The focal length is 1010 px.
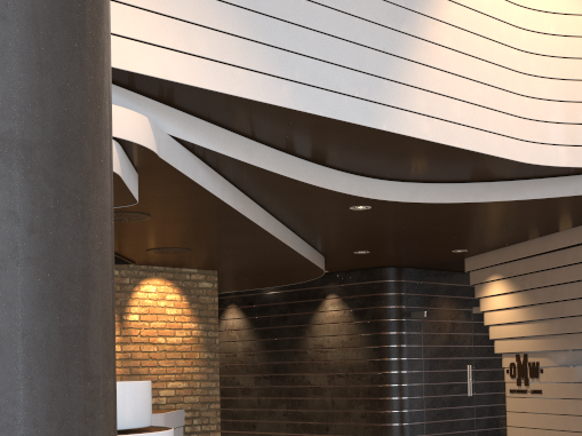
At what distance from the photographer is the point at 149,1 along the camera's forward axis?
18.4 feet

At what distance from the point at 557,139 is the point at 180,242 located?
140 inches

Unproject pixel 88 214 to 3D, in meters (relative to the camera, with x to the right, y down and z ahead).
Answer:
(-0.19, 0.00, 0.96)

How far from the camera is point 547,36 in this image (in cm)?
838

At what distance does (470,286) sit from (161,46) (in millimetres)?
8413

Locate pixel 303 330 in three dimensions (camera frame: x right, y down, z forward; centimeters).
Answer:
(19, 167, 1491)

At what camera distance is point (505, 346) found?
1229 centimetres

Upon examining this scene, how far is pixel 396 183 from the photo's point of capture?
8.66 m

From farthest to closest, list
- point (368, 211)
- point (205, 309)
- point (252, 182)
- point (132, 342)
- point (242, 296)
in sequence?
point (242, 296)
point (205, 309)
point (132, 342)
point (368, 211)
point (252, 182)

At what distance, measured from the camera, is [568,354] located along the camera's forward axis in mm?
11225

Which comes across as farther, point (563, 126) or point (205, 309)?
point (205, 309)

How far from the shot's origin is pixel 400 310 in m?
13.9

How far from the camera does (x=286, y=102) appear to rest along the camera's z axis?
6.26m

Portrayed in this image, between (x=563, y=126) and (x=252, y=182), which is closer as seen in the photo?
(x=252, y=182)

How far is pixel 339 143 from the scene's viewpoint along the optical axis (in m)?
7.27

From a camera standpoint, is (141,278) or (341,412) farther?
(341,412)

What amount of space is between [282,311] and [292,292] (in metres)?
0.35

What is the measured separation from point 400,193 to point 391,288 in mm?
5388

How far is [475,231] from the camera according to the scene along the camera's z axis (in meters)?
10.7

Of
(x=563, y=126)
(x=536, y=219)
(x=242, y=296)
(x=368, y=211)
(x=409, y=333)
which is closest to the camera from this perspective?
(x=563, y=126)

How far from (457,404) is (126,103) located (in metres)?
8.70

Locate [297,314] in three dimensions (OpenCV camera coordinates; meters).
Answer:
(0.10, 1.44, 15.06)

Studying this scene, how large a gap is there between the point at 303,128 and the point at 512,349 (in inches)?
248
